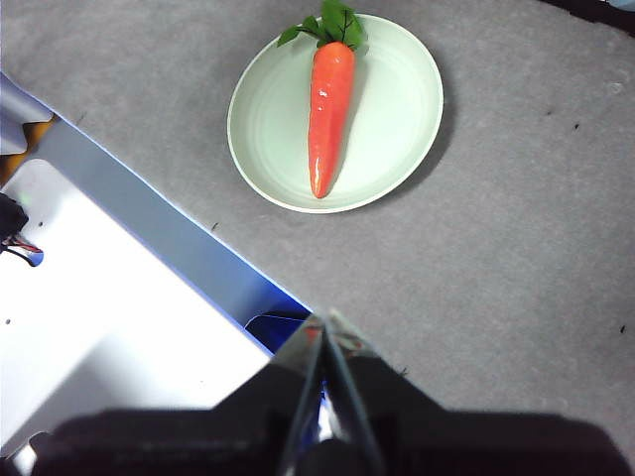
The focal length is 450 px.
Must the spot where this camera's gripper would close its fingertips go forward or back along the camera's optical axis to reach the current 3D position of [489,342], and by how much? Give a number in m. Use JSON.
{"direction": "forward", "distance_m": 0.212}

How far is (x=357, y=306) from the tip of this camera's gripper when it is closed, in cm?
24.8

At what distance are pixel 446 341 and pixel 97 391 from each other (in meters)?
0.315

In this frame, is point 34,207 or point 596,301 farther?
point 34,207

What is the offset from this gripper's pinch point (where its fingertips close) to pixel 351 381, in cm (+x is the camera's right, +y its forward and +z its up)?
(0.5, -4.4, -0.3)

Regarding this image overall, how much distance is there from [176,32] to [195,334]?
33.9cm

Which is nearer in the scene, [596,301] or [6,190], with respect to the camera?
[596,301]

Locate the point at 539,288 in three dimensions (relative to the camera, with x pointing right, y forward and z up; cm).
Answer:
(16.5, 34.7, -4.0)

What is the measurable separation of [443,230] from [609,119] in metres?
0.161

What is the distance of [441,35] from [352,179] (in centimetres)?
16.4

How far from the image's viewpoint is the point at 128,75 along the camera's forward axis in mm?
506

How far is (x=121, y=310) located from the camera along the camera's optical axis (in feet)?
1.398

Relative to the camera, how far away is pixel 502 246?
36.2 cm

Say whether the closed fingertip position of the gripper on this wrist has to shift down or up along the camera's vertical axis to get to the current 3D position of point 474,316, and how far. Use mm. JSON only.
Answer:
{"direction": "down", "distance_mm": 37}

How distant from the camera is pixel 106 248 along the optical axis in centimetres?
45.0

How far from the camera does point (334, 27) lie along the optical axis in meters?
0.411

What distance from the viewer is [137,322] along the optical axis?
0.419 meters

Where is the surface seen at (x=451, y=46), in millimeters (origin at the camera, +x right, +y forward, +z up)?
(118, 421, 179)

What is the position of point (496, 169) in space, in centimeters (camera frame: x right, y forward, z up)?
(14.5, 37.9, 5.7)

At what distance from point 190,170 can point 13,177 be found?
0.227m

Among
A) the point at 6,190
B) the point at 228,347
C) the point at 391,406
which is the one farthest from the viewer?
the point at 6,190

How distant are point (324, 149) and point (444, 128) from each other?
0.109 meters

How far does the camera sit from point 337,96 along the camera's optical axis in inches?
15.77

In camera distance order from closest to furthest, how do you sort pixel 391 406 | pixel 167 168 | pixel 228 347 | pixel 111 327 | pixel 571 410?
pixel 391 406 → pixel 571 410 → pixel 228 347 → pixel 111 327 → pixel 167 168

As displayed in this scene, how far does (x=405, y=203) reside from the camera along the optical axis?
0.392m

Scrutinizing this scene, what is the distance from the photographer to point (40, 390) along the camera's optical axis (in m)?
0.425

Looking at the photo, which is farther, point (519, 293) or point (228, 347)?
point (228, 347)
